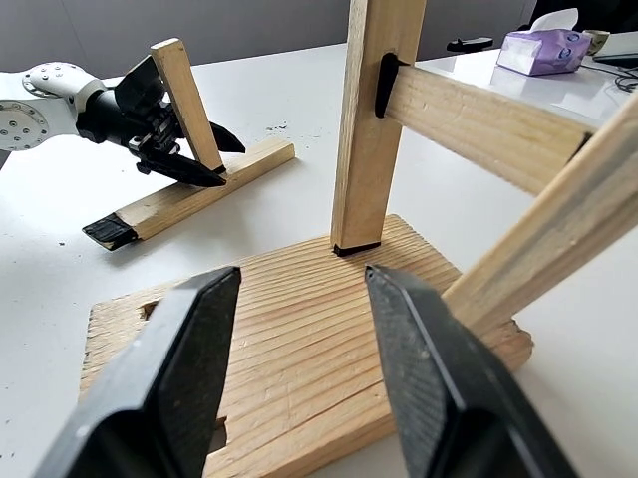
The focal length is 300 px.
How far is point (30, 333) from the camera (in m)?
0.210
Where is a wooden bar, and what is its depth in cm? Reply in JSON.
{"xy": [384, 25], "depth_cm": 14.4}
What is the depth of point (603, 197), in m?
0.076
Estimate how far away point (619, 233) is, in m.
0.082
